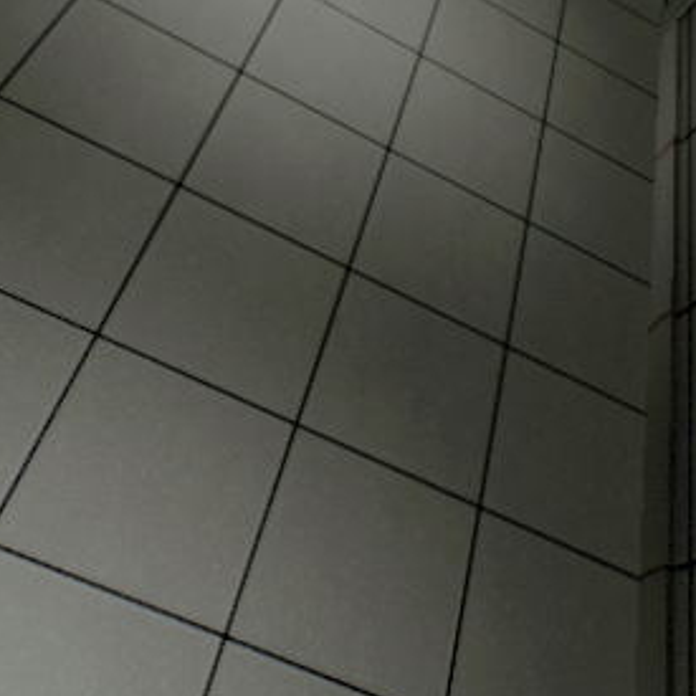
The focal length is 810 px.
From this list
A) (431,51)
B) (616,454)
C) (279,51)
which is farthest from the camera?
(431,51)

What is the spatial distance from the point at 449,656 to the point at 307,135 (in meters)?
1.46

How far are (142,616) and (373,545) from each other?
53 centimetres

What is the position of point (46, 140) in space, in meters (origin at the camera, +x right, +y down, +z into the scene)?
(-0.76, -0.52, 1.99)

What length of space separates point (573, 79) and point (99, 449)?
2.29 metres

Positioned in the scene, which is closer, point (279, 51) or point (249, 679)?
point (249, 679)

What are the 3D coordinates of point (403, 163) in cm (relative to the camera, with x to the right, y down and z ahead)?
(17, -57, 247)

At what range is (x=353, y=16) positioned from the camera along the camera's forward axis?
8.88ft

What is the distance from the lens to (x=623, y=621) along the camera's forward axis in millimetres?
2032

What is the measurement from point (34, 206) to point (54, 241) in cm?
11

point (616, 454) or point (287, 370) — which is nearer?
point (287, 370)

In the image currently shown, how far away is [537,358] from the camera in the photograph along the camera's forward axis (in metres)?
2.32

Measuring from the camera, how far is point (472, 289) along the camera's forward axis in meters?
2.34

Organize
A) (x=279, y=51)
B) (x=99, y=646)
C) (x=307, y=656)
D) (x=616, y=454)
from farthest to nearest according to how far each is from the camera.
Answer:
(x=279, y=51), (x=616, y=454), (x=307, y=656), (x=99, y=646)

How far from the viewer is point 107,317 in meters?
1.84

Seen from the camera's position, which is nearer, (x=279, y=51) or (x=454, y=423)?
(x=454, y=423)

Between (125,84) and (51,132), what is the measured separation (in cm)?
28

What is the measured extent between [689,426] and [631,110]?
1.46 metres

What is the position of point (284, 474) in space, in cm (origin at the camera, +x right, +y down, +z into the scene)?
(-15, 28, 184)

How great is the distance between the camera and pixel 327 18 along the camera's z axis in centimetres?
265

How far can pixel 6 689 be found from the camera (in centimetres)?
144

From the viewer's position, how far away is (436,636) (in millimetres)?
1813

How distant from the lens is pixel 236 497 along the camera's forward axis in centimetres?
177
